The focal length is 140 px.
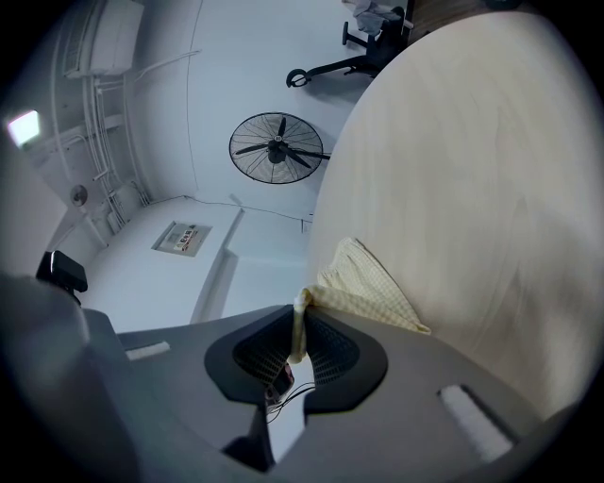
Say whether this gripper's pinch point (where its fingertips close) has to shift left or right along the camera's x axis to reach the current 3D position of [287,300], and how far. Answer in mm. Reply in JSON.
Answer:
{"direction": "left", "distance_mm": 123}

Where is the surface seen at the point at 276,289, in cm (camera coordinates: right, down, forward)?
(-22.4, 45.7, 118.0)

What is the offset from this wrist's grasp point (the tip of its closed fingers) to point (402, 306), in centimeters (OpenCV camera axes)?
(12.9, 3.2, 3.7)

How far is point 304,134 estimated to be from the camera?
43.09 inches

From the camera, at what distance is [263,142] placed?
1023 millimetres

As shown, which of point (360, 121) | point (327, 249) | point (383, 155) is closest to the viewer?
point (383, 155)

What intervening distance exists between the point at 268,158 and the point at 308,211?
85.6 cm

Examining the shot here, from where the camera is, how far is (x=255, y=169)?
987 millimetres

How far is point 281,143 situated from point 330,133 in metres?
0.572

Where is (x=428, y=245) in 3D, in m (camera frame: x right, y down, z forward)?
(0.137, 0.010, 0.125)

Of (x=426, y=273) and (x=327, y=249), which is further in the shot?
(x=327, y=249)

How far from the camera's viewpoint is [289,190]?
1.639 meters

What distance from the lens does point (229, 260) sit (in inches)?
50.39

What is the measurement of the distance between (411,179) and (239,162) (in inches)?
43.28

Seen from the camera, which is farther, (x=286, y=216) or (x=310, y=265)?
(x=286, y=216)

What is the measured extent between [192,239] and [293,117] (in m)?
1.508

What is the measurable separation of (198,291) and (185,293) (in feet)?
0.362

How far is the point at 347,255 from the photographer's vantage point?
0.979ft

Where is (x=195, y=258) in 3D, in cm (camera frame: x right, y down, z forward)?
(-94.0, 19.1, 107.4)

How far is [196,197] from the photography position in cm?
163.3

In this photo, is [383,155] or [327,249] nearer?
[383,155]

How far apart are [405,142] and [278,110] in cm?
146.2

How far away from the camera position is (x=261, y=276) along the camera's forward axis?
48.72 inches

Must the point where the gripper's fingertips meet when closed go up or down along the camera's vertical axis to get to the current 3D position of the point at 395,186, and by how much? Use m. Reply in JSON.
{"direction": "up", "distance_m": 0.127}

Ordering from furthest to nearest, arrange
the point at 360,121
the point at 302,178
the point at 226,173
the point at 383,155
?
the point at 226,173
the point at 302,178
the point at 360,121
the point at 383,155

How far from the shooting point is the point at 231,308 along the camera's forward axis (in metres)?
0.984

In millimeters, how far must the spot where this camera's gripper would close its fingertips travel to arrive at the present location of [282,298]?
1138
